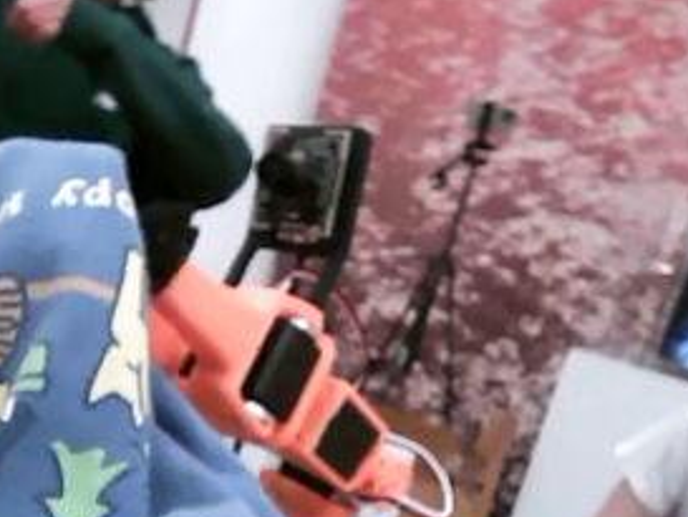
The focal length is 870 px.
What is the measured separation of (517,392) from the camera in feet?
6.213

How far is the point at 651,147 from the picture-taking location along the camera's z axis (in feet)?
6.040

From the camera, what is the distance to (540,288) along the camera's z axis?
190.7 centimetres

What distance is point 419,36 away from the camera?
6.882ft

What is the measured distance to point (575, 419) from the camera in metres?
1.756

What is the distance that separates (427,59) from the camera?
208.1 centimetres

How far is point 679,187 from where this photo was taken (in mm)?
1836
